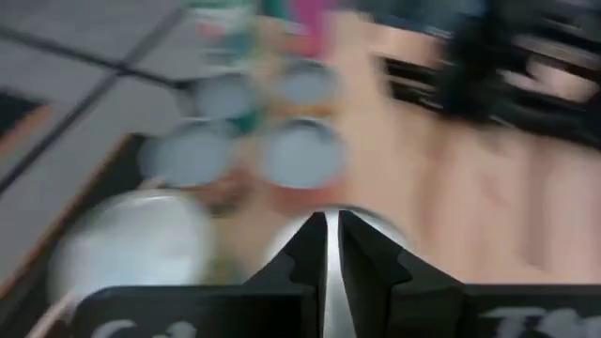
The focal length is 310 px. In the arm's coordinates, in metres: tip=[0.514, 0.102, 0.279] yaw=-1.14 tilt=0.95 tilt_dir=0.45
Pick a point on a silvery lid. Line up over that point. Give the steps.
Silvery lid: pixel (305, 150)
Going straight down, the gripper lands at: (322, 329)
Error right in the image ≈ -0.012 m
Error up in the image ≈ 0.097 m
Image right, in the arm's axes = (cos(yaw), sin(yaw)) = (cos(-1.14), sin(-1.14)) = (0.418, -0.909)
Image up, in the arm's axes = (-sin(yaw), cos(yaw)) = (0.909, 0.418)
Move = error right × image right + error up × image up = -0.012 × (0.418, -0.909) + 0.097 × (0.909, 0.418) = (0.083, 0.051) m
Goal = tip + move = (0.514, 0.102) + (0.083, 0.051) = (0.597, 0.153) m
Length of the move = √(0.083² + 0.051²) = 0.097 m
Lined up to begin with (within 0.02 m)? 0.097 ≥ 0.02, so no
